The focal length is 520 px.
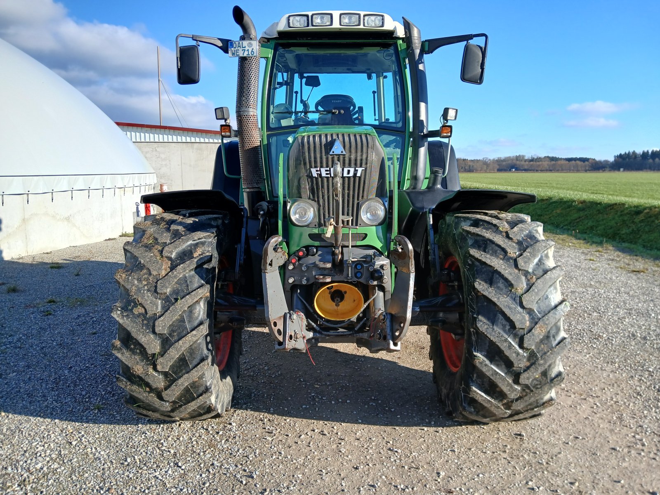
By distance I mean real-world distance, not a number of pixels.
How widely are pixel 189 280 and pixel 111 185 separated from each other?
11.4 metres

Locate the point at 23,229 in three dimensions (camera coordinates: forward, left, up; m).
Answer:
(10.34, 6.07, 0.36)

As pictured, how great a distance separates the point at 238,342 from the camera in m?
4.03

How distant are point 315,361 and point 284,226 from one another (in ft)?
5.18

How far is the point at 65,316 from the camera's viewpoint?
6160 mm

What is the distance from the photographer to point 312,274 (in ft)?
10.7

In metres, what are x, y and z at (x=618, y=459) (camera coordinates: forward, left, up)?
(3.03, -1.68, -1.23)

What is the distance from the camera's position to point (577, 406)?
3770 mm

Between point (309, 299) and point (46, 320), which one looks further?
point (46, 320)

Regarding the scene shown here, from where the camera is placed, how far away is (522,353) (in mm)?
2953

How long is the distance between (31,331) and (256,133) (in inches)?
139

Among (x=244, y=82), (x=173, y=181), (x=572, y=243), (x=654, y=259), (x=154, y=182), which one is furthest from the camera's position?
(x=173, y=181)

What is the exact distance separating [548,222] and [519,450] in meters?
15.9

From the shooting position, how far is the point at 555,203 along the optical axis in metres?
18.7

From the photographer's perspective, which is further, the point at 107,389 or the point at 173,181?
the point at 173,181

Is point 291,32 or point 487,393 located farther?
point 291,32

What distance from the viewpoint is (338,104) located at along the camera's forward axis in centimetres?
454

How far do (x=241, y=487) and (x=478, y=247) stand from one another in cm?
193

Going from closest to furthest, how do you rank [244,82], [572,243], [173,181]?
[244,82] < [572,243] < [173,181]

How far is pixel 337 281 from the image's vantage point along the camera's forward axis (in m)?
3.23

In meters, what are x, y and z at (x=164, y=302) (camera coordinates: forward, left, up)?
(3.03, 0.96, -0.32)

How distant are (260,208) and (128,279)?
4.15 ft

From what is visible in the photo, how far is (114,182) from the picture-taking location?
1348 cm
